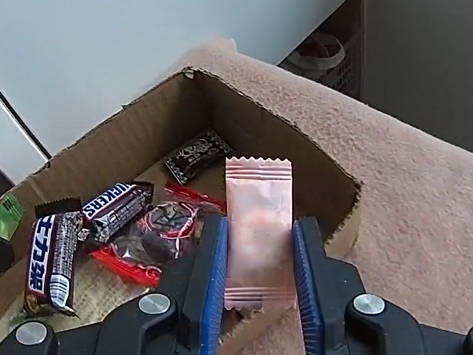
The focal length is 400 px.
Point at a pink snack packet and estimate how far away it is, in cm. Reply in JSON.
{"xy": [258, 185], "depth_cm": 12.6}
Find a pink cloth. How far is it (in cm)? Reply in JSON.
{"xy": [457, 241], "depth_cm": 23.0}
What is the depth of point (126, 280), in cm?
20.8
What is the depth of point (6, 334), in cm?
18.9
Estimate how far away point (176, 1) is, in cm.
38.2
